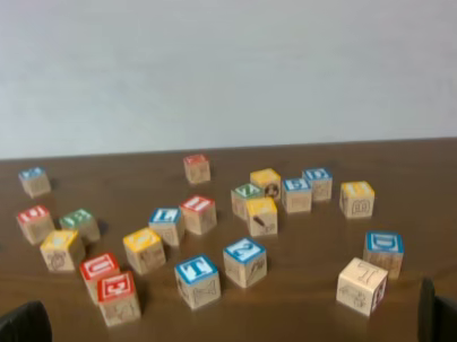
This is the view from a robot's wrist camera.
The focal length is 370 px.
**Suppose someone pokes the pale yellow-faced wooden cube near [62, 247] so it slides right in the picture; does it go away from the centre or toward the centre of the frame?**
toward the centre

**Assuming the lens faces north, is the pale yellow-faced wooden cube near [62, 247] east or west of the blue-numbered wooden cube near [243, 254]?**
west

